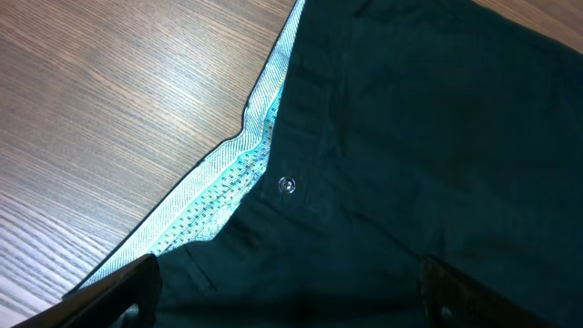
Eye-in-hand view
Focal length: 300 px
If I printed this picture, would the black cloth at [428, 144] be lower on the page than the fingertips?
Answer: no
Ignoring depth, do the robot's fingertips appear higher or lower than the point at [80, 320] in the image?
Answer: higher
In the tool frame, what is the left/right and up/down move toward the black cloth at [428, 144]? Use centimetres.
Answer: right by 13.2 cm, then down by 3.6 cm
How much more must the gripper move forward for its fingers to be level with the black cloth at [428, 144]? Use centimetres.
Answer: 19.5 cm
